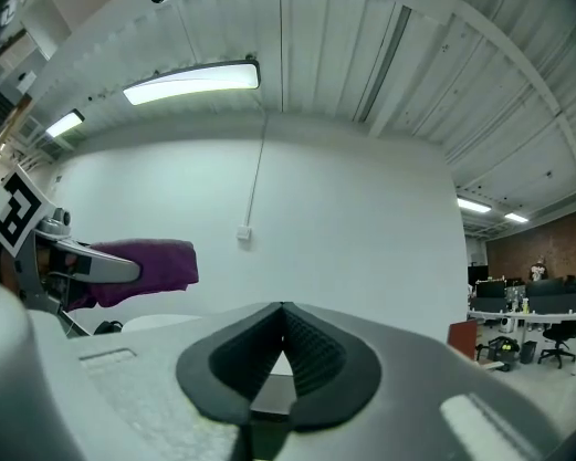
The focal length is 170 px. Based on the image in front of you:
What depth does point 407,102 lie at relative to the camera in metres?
1.061

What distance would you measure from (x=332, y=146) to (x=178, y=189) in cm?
130.7

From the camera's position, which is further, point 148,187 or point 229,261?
point 148,187

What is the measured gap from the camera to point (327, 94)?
116.3 cm

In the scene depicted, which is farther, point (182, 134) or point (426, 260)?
point (182, 134)

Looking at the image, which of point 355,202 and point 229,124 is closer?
point 355,202

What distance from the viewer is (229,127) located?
4.302 ft

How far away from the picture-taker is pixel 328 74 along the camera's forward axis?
3.223 feet

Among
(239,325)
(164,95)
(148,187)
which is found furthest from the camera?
(148,187)

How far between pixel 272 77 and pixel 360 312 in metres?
1.859

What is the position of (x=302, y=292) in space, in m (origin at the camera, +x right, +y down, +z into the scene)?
(0.091, 0.389, 1.021)

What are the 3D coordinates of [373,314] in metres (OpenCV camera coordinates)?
(0.565, 0.562, 0.993)

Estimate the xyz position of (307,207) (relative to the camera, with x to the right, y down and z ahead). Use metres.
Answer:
(0.139, -0.161, 1.147)

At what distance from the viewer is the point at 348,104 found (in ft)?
4.009

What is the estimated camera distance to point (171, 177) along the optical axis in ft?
3.893

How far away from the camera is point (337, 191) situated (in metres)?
1.179

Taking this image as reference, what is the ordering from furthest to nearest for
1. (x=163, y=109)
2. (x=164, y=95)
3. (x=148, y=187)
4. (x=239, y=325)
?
(x=163, y=109), (x=148, y=187), (x=164, y=95), (x=239, y=325)

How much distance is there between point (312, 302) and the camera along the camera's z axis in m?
1.008

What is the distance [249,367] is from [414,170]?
5.741ft

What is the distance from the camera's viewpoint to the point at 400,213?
1.151 metres

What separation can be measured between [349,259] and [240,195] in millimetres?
880

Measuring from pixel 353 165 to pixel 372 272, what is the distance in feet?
2.711

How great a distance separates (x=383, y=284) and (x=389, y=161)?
101.1 centimetres
